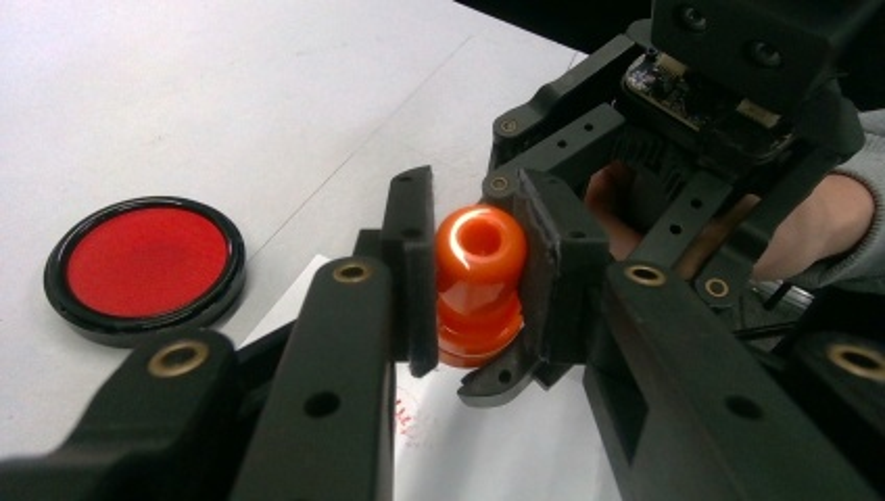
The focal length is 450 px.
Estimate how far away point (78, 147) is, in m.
0.221
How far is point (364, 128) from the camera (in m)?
0.288
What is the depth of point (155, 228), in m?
0.188
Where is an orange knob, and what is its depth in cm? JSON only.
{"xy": [481, 239], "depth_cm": 9.9}
